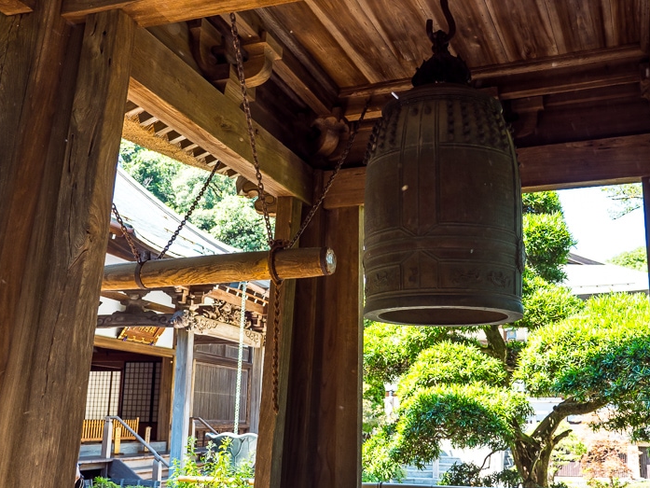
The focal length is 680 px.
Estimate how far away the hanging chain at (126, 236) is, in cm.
349.0
